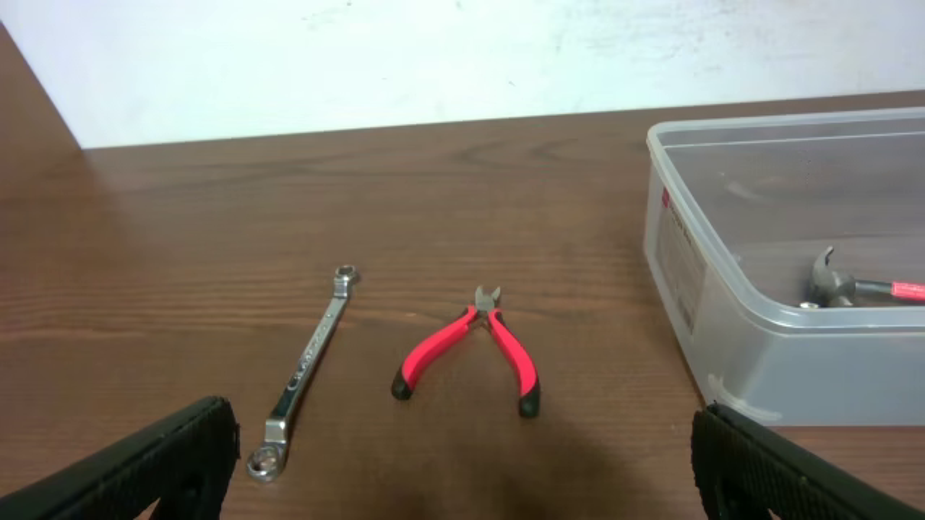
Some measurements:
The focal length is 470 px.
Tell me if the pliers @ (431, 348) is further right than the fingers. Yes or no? No
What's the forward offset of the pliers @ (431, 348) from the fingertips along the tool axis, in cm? 17.1
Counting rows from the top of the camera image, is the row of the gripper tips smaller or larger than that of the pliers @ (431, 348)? Larger
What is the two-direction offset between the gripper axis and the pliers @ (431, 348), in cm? left: 2.1; down: 10.8
